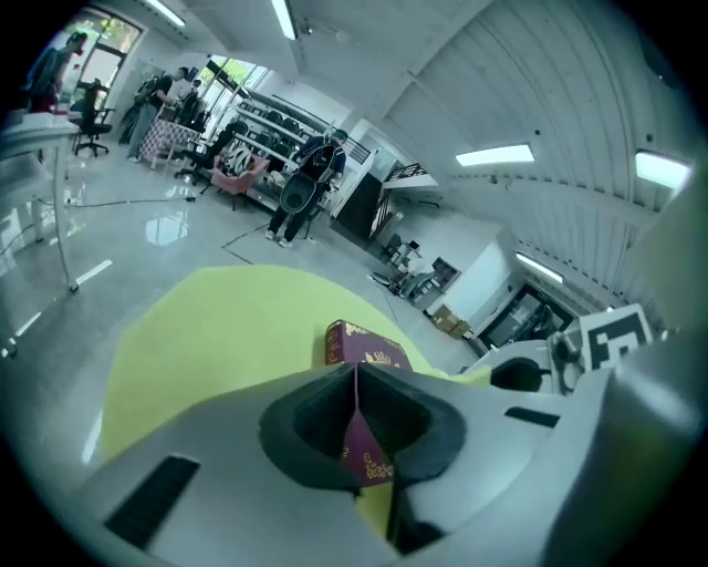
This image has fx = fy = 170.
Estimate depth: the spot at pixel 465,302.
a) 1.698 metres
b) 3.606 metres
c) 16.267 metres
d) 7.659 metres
b
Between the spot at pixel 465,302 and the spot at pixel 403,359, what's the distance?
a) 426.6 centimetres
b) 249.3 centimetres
a
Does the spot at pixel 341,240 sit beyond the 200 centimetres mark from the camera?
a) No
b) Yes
b
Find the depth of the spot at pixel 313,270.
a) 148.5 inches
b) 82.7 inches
b
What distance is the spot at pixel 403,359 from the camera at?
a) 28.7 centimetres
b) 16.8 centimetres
a
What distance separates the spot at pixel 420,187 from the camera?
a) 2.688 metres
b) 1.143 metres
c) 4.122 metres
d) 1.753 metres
c
